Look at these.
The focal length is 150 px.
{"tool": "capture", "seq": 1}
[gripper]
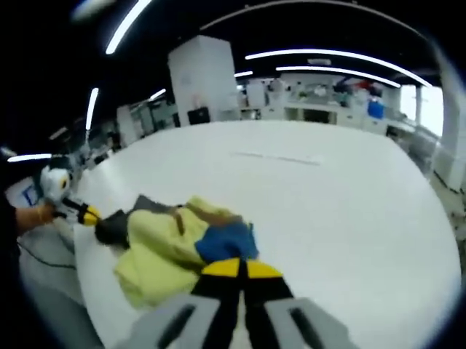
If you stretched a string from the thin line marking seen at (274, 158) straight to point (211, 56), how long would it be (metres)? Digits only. 2.75
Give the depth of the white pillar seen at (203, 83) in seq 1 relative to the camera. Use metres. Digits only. 2.12
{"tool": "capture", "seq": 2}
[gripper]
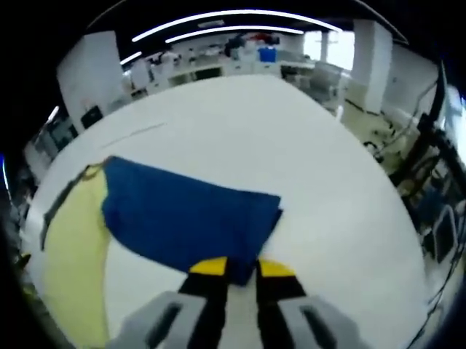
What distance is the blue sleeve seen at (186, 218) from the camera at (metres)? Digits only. 0.16
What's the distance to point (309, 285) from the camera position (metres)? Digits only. 0.11
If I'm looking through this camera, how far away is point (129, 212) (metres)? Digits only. 0.17
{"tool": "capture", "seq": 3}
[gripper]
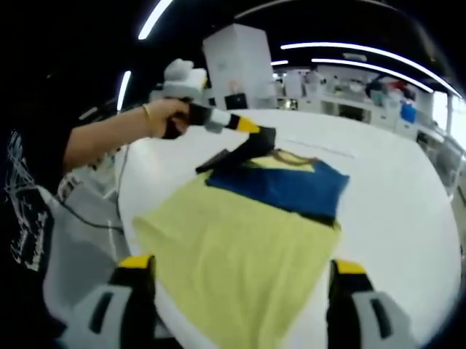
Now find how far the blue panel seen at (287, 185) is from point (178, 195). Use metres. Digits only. 0.26
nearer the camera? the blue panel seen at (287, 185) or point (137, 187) blue panel seen at (287, 185)
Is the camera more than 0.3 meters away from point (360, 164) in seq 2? no
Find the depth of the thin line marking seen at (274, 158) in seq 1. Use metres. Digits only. 0.43
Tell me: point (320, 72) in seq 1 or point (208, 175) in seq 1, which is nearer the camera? point (208, 175) in seq 1
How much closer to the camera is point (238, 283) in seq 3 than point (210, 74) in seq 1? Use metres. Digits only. 1.93
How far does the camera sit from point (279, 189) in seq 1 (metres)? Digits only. 0.30
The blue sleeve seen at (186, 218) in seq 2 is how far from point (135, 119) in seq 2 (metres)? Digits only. 0.53
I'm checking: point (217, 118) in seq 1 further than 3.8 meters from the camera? no
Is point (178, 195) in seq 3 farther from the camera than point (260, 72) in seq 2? no
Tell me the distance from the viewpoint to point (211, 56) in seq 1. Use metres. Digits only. 1.95
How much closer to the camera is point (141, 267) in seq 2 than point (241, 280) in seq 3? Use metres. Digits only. 0.04
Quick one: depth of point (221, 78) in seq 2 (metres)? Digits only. 0.73
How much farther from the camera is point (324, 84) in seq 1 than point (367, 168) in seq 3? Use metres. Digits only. 3.76
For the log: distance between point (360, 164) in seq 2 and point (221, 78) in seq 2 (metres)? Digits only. 0.85
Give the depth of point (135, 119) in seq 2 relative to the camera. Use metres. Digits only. 0.45
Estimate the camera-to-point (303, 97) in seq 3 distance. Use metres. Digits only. 1.86
